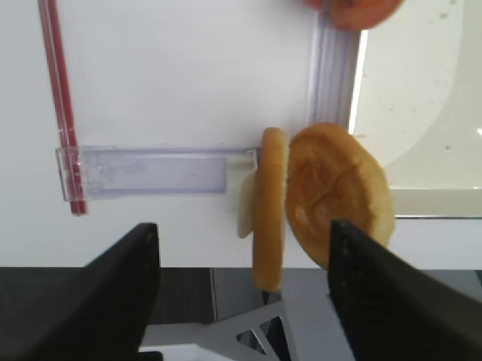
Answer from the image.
**Please give the horizontal and the vertical move that line up the jaws with the red strip. Answer in metres. Round it.**
Left by 0.12 m / up by 0.00 m

**Going 0.06 m along the direction the fingers point: short of the red strip still?**
Yes

